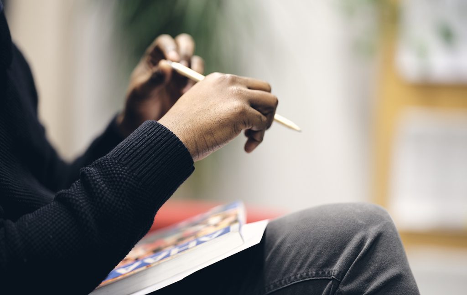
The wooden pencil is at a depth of 69.5 cm.
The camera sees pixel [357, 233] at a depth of 60.7 cm.
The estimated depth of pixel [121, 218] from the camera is 55.1 cm.
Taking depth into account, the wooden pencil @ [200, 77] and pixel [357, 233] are 23.1 cm apart.
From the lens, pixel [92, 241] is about 54.6 cm away.
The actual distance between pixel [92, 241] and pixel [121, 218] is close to 3.0 cm.
